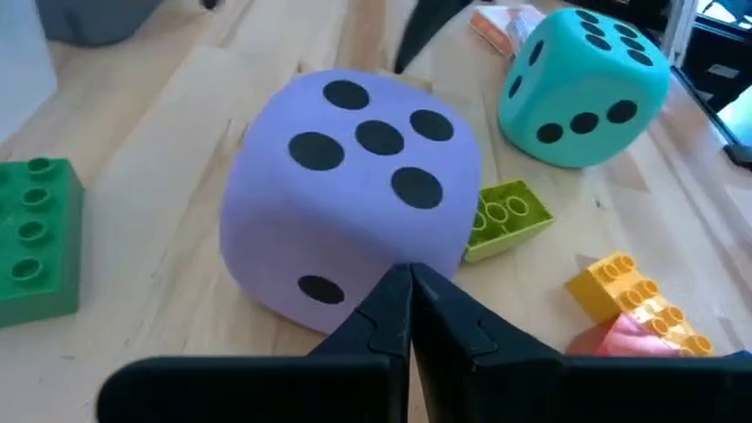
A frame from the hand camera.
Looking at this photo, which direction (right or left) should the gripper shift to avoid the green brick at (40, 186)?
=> right
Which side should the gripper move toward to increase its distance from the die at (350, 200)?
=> right
